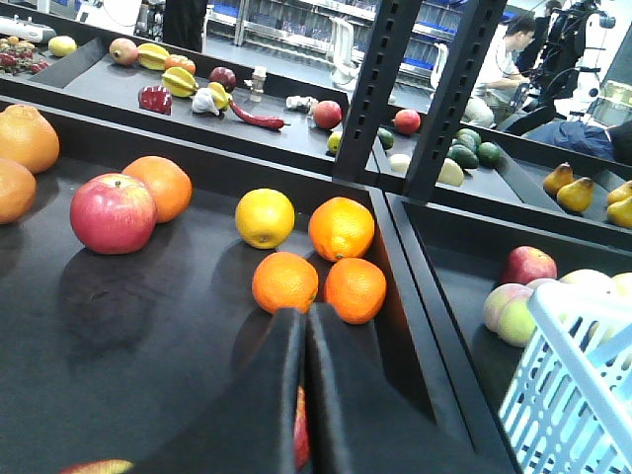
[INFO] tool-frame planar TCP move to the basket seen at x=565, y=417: 7.9 in right, 8.1 in down
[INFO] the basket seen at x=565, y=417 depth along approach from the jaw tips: 7.2 in
